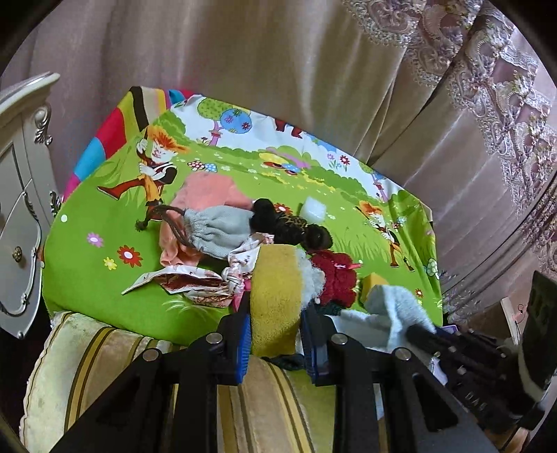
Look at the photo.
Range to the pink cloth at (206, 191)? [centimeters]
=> Maybe 25.4 cm.
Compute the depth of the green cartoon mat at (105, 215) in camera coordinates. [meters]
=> About 0.220 m from the camera.
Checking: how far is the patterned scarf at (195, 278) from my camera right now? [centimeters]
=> It's 22.3 cm away.
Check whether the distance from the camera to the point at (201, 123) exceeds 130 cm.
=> no
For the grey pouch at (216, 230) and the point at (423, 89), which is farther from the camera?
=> It would be the point at (423, 89).
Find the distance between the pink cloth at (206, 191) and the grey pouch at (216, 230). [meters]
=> Best guess: 0.056 m.
